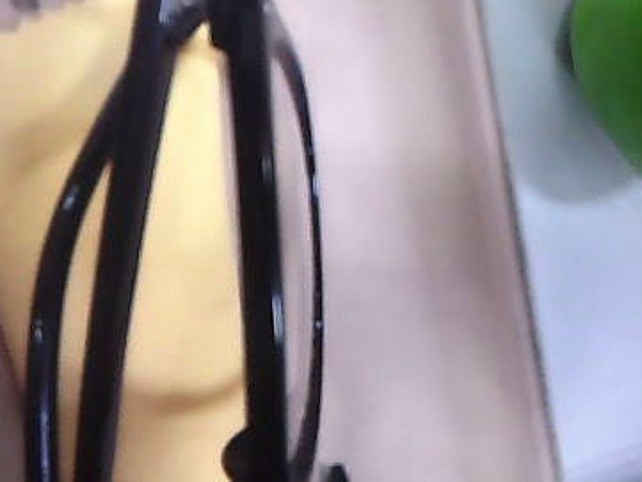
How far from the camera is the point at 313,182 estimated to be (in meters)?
0.16

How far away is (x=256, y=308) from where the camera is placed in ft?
0.27

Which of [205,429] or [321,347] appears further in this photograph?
[321,347]

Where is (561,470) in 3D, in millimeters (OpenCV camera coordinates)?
(61, 58, 210)

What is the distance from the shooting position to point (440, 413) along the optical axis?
186 mm

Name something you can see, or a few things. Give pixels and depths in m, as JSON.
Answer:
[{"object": "yellow cloth", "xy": [20, 169], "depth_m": 0.121}]

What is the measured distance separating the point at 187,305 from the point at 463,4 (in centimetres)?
8.8

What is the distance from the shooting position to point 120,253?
101 mm

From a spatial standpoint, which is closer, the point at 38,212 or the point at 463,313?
the point at 38,212

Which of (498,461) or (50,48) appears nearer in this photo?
(50,48)

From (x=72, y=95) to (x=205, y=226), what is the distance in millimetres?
27

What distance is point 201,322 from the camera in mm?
126

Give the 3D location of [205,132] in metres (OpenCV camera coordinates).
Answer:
(-0.018, -0.017, 0.124)

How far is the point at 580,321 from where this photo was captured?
20.4 centimetres

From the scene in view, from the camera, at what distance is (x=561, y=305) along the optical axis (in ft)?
0.65

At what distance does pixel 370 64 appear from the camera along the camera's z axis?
159mm

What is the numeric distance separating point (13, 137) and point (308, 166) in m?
0.06

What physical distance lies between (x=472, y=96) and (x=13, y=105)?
9.5 cm
